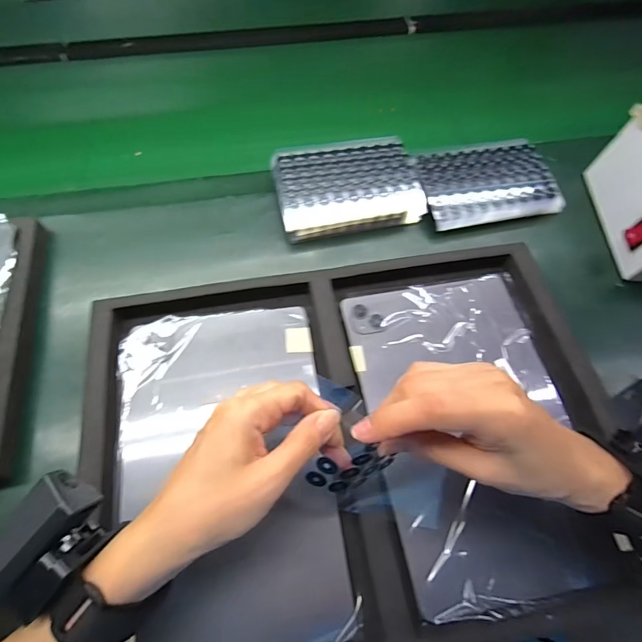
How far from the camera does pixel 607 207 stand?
18.06 inches

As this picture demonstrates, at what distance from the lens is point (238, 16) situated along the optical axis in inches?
29.99

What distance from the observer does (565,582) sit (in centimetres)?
31.7

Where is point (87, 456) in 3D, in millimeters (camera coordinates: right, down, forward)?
(-182, 105, 296)

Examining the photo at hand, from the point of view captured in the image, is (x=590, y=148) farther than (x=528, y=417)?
Yes

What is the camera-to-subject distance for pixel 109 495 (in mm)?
297

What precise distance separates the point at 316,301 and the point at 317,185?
13.9 centimetres

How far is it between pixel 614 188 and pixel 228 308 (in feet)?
1.441

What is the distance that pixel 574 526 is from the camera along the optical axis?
325 millimetres

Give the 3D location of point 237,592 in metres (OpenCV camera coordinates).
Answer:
(-0.063, 0.200, 0.298)

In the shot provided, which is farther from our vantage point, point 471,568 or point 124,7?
point 124,7

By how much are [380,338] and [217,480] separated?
21.0cm

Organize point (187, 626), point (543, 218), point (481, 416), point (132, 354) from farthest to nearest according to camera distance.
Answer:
point (543, 218), point (132, 354), point (187, 626), point (481, 416)

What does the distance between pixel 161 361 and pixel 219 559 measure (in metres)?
0.164

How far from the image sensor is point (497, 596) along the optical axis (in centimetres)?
30.3

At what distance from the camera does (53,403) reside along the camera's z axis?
1.156 ft

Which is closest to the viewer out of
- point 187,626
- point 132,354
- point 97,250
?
point 187,626

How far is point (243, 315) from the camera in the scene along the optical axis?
37.0 centimetres

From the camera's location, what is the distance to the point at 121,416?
32.5 centimetres

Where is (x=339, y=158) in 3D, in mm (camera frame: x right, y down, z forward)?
(20, -185, 432)

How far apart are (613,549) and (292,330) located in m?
0.298

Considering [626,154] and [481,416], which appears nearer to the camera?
[481,416]

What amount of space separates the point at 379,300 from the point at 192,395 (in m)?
0.195
